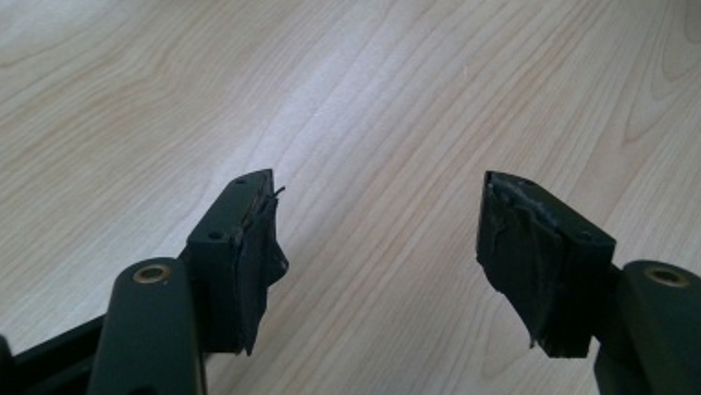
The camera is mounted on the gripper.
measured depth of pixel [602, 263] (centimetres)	7.3
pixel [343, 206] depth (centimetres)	15.8
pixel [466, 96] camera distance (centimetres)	18.0
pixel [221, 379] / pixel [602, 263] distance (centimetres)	12.1
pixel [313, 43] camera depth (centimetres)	17.4
